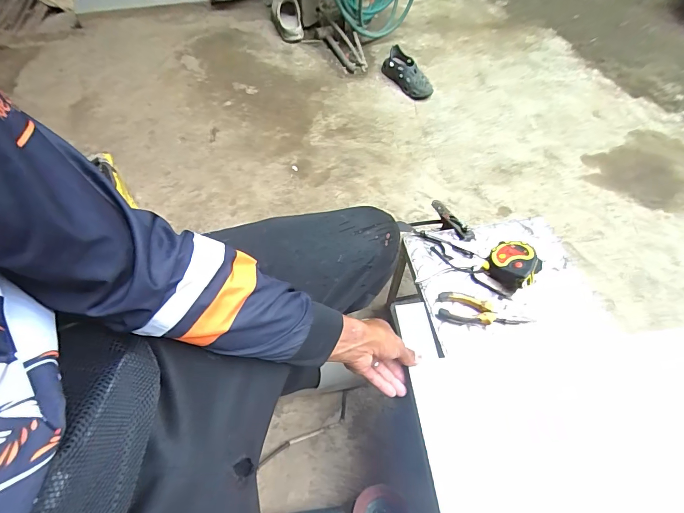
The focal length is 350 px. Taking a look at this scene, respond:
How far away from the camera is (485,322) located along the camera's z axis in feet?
1.945

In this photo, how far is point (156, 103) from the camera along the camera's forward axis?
126.3 cm

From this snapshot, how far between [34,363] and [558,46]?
2.254 m

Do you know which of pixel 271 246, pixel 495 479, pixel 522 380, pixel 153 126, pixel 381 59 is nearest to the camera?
pixel 271 246

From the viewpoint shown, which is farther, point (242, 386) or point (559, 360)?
point (559, 360)

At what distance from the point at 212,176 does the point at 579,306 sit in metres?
1.061

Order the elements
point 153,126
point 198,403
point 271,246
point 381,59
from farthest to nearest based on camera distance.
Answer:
1. point 381,59
2. point 153,126
3. point 271,246
4. point 198,403

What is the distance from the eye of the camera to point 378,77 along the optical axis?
1.531 metres

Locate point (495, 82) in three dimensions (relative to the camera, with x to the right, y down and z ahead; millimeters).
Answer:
(666, -757, 1540)

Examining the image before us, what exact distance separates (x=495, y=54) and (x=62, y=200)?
1.984 m

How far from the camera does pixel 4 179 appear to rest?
0.604 feet

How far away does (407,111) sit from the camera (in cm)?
140.8

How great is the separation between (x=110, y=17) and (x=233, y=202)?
111.6cm

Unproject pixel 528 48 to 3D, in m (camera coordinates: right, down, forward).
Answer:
(0.927, -1.033, 1.761)

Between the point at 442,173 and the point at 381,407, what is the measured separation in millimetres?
816

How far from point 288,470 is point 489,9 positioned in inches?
96.14

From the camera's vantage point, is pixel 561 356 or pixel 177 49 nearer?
pixel 561 356

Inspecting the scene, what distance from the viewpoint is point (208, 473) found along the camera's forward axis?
0.330 m

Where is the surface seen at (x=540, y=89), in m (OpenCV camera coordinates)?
(0.853, -0.717, 1.518)

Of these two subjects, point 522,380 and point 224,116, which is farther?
point 224,116

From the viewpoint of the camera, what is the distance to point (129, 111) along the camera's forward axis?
1.332m

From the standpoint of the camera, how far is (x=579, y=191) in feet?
3.896

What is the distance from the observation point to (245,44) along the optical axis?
4.997 feet
